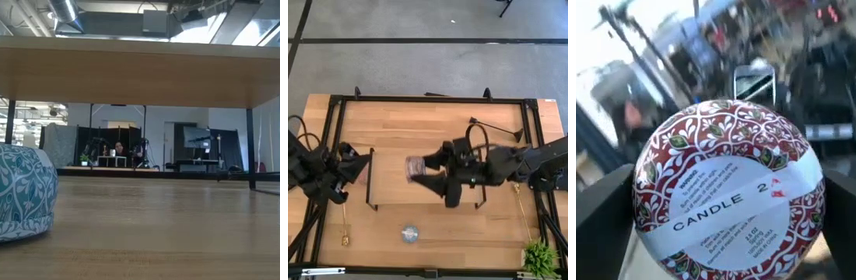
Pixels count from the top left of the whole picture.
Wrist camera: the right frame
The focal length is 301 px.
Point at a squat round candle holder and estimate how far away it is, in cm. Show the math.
Position in the image: (727, 193)
Edge pixels: (632, 197), (825, 197)
Span in pixels = 825 - 632 = 193 px
Physical span ≈ 5.7 cm
Depth = focal length * physical span / span in pixels = 301 * 5.7 / 193 = 8.9 cm
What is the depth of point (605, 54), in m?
3.79
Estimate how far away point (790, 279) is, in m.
0.62
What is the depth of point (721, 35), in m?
4.78
